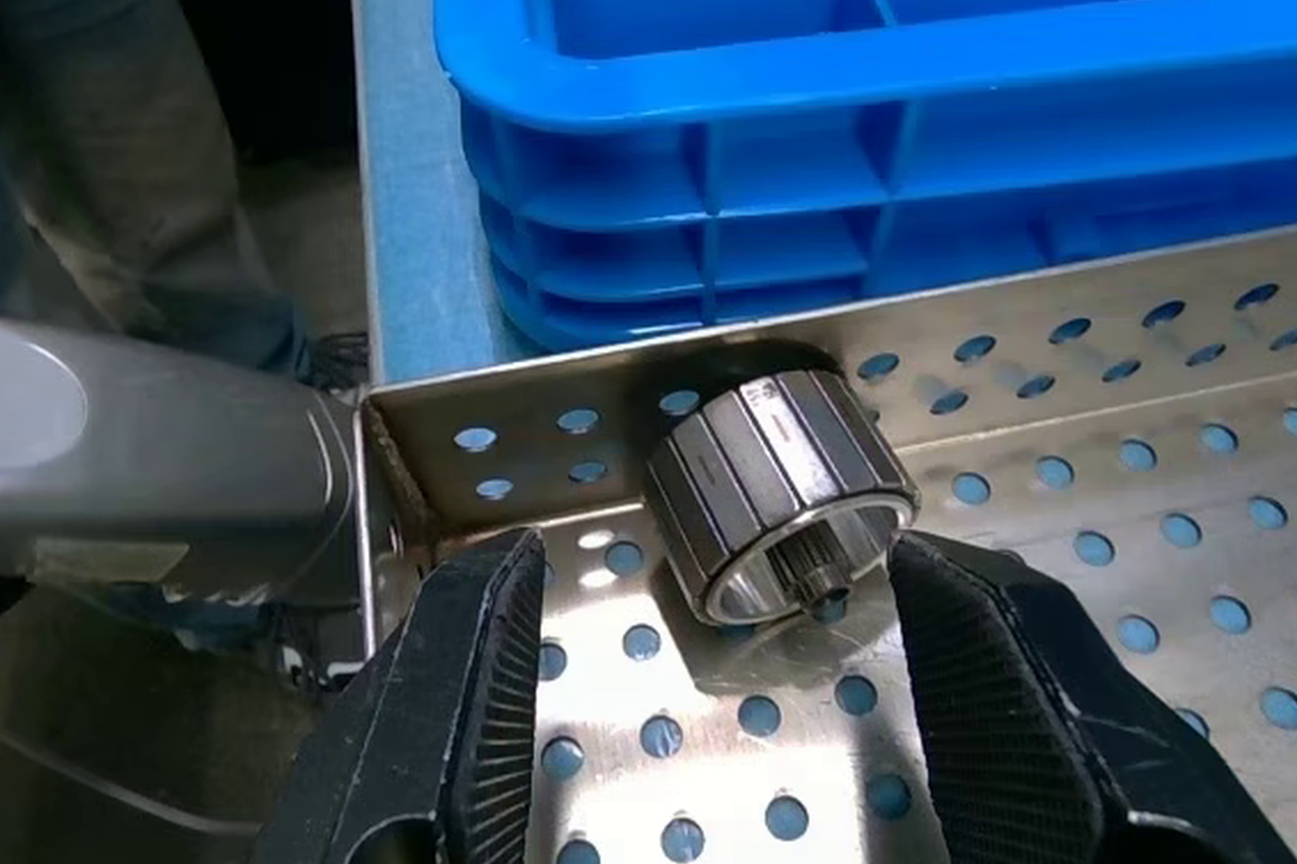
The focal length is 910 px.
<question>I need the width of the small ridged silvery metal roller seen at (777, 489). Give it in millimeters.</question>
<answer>32</answer>
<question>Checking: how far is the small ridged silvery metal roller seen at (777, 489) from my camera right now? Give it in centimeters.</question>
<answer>11.3</answer>
